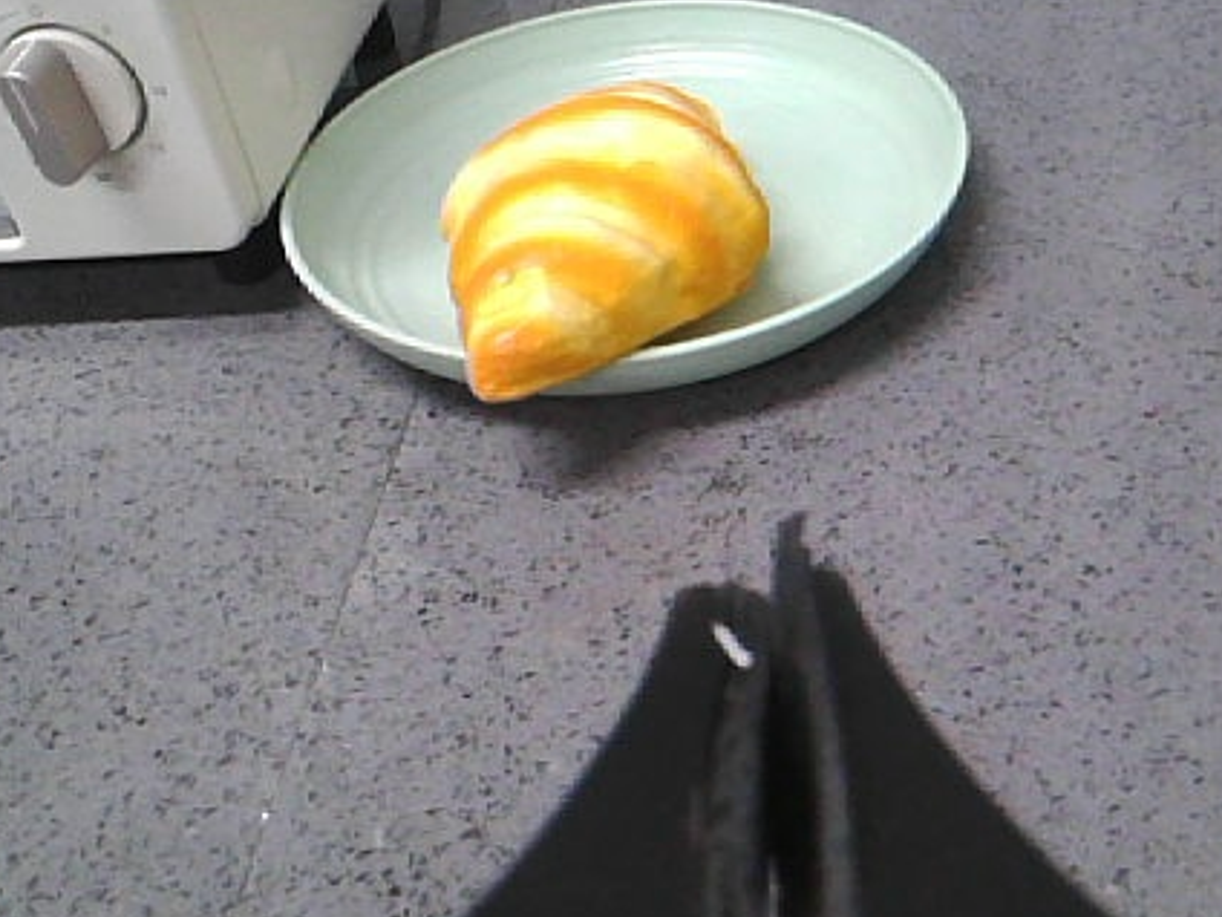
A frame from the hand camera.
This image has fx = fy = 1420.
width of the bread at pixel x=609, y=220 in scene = 78 millimetres
